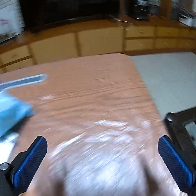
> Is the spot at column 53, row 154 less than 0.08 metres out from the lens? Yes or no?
No
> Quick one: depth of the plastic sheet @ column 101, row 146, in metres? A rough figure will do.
The plastic sheet @ column 101, row 146 sits about 0.18 metres away.
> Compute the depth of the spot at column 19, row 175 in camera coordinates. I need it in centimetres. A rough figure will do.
About 6 centimetres from the camera.
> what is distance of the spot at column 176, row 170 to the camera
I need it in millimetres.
Roughly 72 millimetres.
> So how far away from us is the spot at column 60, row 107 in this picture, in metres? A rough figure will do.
About 0.23 metres from the camera.
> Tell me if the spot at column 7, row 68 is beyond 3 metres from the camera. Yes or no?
No
